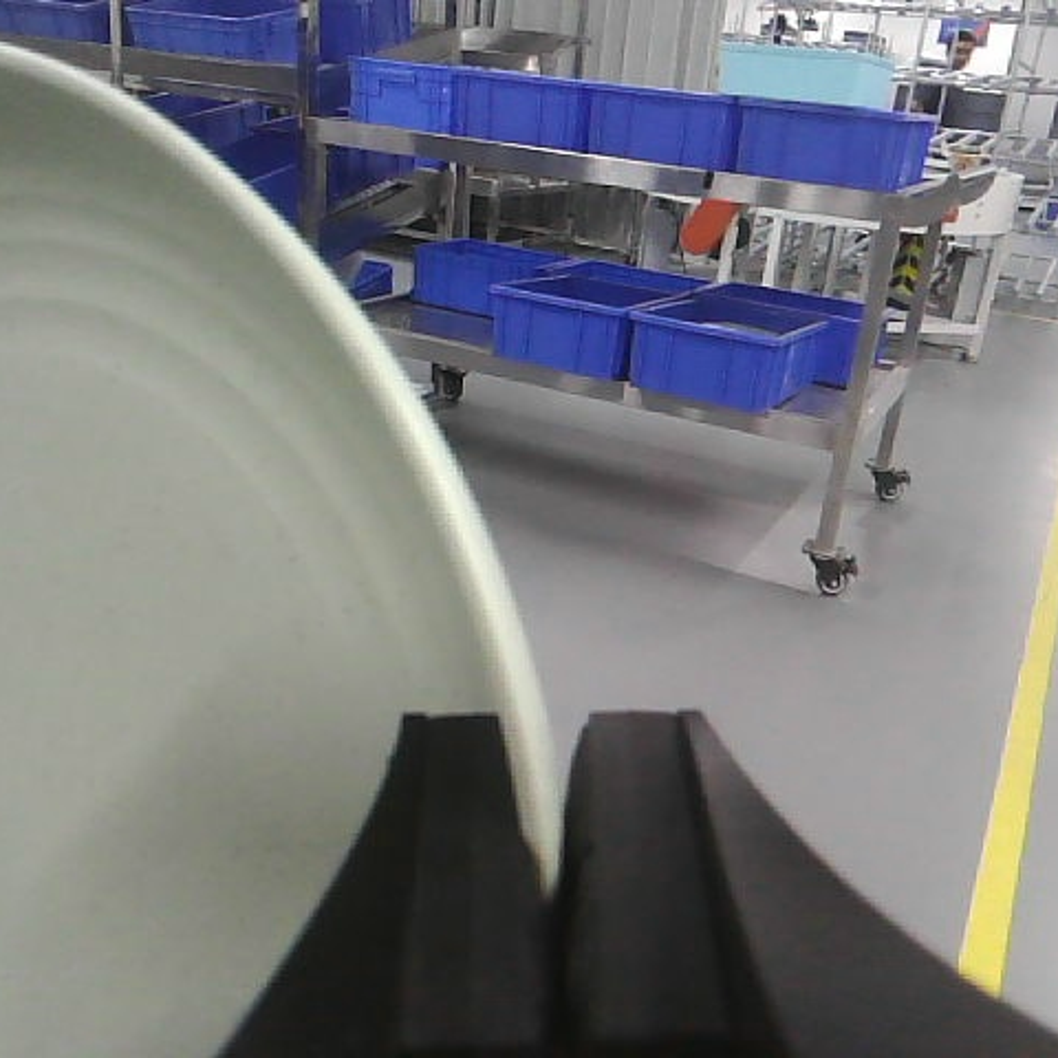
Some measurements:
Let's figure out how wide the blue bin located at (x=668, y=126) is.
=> 0.139 m
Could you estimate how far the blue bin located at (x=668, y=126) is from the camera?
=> 2.152 m
